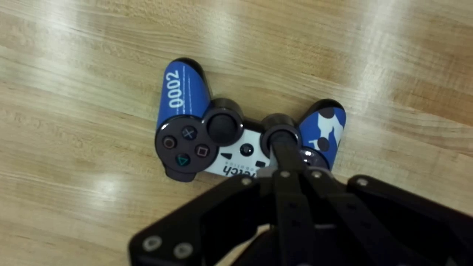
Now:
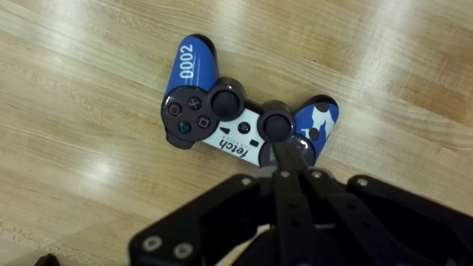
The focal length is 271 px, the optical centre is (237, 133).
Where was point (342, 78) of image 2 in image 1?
[344, 90]
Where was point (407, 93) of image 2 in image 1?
[415, 100]
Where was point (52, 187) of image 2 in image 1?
[45, 231]
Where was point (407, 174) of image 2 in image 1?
[423, 185]
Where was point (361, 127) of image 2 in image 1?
[369, 140]
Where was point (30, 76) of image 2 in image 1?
[14, 117]
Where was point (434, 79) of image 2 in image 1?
[442, 83]
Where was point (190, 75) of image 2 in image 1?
[181, 103]
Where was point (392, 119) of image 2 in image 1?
[402, 128]
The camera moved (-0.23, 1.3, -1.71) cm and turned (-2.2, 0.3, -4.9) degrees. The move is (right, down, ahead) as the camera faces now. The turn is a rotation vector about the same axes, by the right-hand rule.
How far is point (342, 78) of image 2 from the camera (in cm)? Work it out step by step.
Match in image 1: (344, 90)
Lens distortion: small
With the camera's turn undone = (344, 90) rotated by (2.2, -0.3, 4.9) degrees = (347, 89)
Parallax in y = 89 - 78 = 11 px
Pixels from centre = 89 - 133 = -44 px
Depth = (focal length * move down - pixels from centre * move ahead) / parallax = (271 * 1.3 - (-44) * (-1.71)) / 11 = (352.3 - 75.24) / 11 = 277.06 / 11 = 25.2 cm
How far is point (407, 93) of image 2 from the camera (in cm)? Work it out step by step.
Match in image 1: (415, 100)
Lens distortion: small
With the camera's turn undone = (415, 100) rotated by (2.2, -0.3, 4.9) degrees = (416, 105)
Parallax in y = 105 - 93 = 12 px
Pixels from centre = 105 - 133 = -28 px
Depth = (focal length * move down - pixels from centre * move ahead) / parallax = (271 * 1.3 - (-28) * (-1.71)) / 12 = (352.3 - 47.88) / 12 = 304.42 / 12 = 25.4 cm
